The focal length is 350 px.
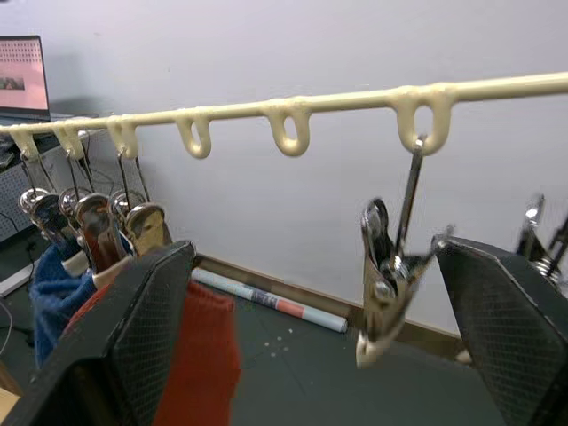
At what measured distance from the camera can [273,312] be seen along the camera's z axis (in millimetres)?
1209

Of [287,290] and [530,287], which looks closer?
[530,287]

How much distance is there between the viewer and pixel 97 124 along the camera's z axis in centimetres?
16.3

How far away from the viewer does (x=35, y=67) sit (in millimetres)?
1022

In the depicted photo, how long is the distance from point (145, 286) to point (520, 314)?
0.252 ft

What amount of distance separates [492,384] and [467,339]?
13 millimetres

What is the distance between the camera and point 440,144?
11.3 cm

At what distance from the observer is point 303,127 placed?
11.8 cm

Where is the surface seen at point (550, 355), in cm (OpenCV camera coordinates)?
(4.8, 2.6, 6.1)

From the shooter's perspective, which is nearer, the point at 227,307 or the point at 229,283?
the point at 227,307

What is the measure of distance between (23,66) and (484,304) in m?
1.350

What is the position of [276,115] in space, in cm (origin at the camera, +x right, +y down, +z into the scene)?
(-0.3, -3.2, 11.7)

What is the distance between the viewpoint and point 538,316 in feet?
0.209

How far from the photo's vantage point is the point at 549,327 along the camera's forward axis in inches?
2.41

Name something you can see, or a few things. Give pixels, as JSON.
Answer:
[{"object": "empty metal clip", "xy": [388, 287]}]

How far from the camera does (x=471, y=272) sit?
8.6 cm

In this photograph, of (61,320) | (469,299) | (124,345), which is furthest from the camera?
(61,320)

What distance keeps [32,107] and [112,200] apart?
116.3 cm
